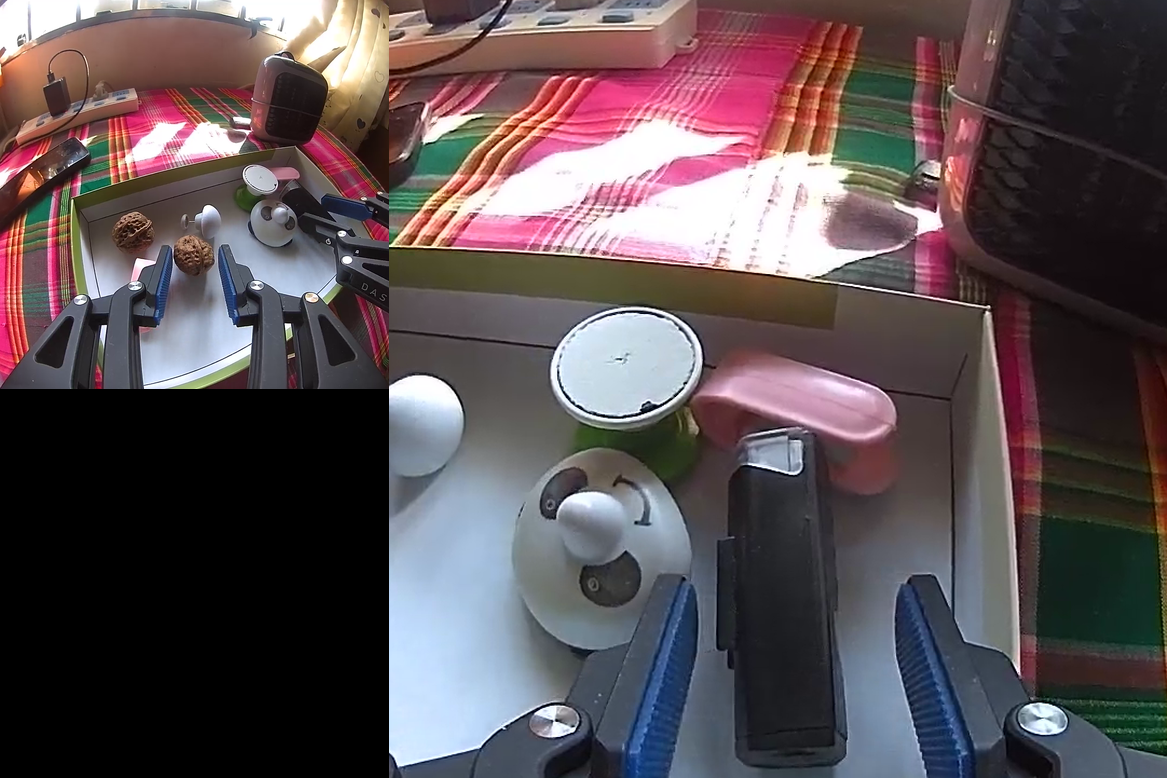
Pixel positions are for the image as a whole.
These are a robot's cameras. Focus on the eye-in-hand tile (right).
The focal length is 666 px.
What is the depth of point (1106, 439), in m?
0.180
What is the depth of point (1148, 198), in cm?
16.2
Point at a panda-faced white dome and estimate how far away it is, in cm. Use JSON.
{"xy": [601, 557], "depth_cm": 12.5}
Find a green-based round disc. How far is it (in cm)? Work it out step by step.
Position in the image: (629, 364)
Edge pixels: (553, 391), (691, 396)
Span in the image = √((691 - 553)² + (396 - 391)²) = 138 px
Real span ≈ 3.0 cm
Distance = focal length · real span / span in the image = 666 · 3.0 / 138 = 14.5 cm
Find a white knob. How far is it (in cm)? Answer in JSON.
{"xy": [419, 425], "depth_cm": 14.3}
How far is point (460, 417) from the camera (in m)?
0.154
